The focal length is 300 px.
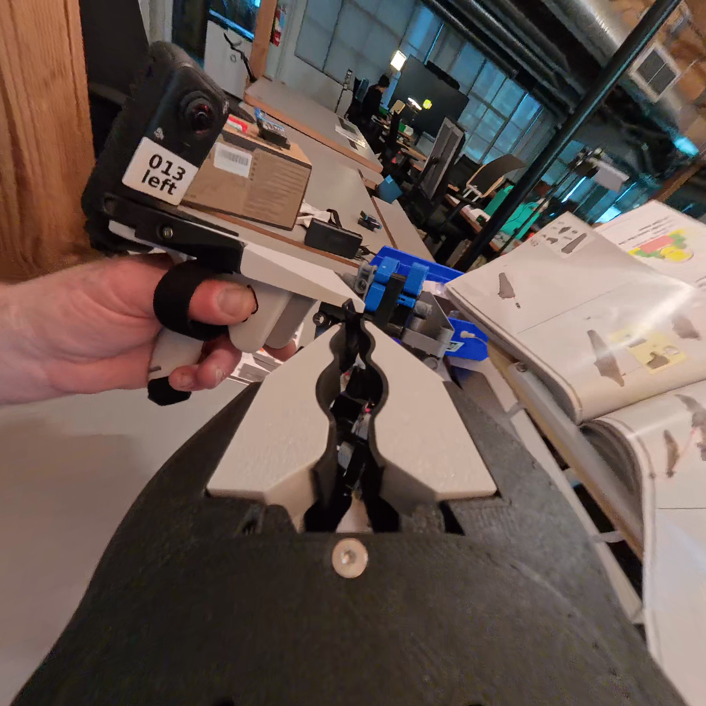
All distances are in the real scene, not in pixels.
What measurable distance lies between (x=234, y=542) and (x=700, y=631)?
13.04 inches

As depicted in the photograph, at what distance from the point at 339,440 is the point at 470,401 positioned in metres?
0.078

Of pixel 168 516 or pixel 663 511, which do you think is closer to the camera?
pixel 168 516

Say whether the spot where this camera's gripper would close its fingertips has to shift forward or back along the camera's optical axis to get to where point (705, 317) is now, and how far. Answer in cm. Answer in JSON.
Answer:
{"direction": "forward", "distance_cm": 13.7}

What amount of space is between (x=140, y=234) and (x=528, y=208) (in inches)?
130.21

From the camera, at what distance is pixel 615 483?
0.255 metres

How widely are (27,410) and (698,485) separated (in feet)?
1.734

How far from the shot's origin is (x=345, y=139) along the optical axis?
178.2 cm

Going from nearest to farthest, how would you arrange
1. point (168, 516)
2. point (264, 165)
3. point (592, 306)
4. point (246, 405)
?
1. point (168, 516)
2. point (246, 405)
3. point (592, 306)
4. point (264, 165)

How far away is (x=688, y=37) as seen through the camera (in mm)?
3756

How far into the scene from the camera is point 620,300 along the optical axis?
0.324 m

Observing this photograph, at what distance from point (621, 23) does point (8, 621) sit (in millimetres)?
6297

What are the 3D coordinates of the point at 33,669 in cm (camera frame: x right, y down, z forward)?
(-19.0, 18.8, 17.6)

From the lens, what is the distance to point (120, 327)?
15.9 cm

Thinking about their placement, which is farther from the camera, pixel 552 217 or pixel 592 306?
pixel 552 217

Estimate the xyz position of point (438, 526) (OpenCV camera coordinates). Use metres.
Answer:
(0.016, 0.033, 0.057)

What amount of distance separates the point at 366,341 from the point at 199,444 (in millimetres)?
70

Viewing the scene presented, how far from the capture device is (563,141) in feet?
2.656

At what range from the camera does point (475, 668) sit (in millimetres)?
39

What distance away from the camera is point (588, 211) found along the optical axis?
194.28 inches

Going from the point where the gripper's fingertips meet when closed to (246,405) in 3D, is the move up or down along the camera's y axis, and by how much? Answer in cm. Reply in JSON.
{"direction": "down", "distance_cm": 3.0}

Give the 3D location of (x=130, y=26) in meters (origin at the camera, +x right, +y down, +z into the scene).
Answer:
(-0.645, -0.947, 0.858)

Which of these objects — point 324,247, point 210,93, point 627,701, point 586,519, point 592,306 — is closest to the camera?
point 627,701

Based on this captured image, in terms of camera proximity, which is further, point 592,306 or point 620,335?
point 592,306

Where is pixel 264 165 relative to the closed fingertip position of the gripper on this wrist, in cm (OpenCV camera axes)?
(-17.0, -34.5, 41.7)

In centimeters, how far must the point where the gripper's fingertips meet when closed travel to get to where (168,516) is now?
11.1

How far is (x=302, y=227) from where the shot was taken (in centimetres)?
73.5
